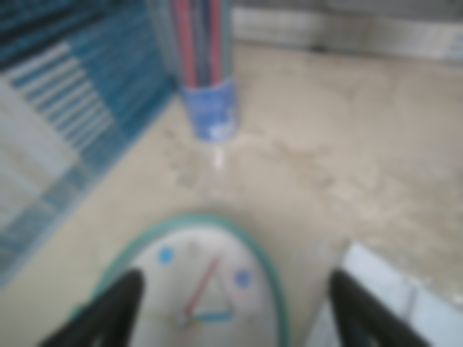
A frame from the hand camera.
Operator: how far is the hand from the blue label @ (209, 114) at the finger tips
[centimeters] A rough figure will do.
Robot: 17
